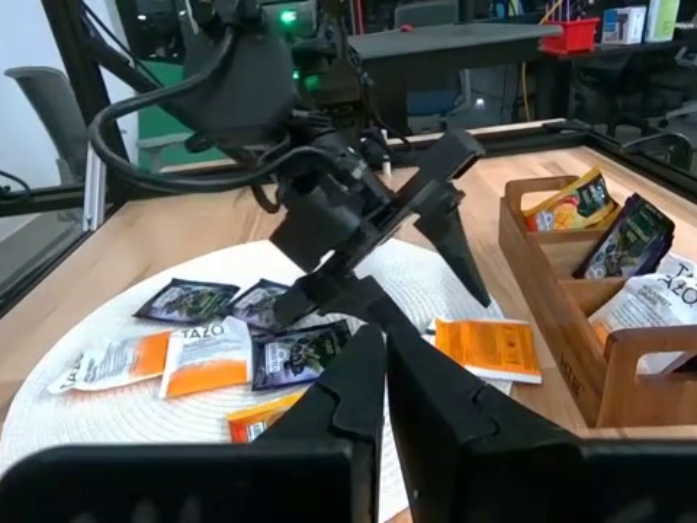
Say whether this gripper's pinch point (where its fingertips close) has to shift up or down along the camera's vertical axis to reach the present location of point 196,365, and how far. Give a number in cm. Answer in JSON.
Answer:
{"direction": "down", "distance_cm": 6.0}

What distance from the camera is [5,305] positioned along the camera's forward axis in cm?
47.4

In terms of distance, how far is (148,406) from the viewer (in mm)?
323

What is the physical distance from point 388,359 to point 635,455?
2.27 inches

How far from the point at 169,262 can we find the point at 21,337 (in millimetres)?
160

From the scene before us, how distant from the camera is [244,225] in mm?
600

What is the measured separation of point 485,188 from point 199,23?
1.482 feet

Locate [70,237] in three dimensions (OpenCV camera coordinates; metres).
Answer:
(-0.376, -0.032, 0.626)

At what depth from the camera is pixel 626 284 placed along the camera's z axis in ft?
1.02

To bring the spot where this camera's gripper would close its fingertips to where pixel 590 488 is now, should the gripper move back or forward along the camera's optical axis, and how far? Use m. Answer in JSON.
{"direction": "back", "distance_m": 0.074}

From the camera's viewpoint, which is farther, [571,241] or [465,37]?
[465,37]

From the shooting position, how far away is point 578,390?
283 mm

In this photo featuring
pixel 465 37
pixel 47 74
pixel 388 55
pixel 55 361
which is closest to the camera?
pixel 55 361

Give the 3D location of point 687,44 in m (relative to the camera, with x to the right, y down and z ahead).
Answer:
(1.904, -1.221, 2.655)

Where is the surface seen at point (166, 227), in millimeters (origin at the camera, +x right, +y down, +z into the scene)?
(-245, -46, 627)

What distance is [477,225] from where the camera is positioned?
52.4 centimetres

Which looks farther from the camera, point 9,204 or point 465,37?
point 465,37

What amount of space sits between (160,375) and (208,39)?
0.777 ft

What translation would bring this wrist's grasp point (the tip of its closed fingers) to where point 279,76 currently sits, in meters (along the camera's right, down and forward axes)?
(-0.047, -0.120, 0.147)

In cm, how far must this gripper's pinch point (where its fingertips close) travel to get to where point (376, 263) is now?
35.8

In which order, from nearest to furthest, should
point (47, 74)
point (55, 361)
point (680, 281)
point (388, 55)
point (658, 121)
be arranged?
point (680, 281)
point (55, 361)
point (388, 55)
point (47, 74)
point (658, 121)

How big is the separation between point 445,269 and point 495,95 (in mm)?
2884

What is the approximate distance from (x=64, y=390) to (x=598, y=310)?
389mm

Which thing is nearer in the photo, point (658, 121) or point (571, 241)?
point (571, 241)

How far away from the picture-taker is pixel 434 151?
11.50 inches

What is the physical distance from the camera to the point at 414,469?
3.16 inches

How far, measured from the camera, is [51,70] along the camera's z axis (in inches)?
72.19
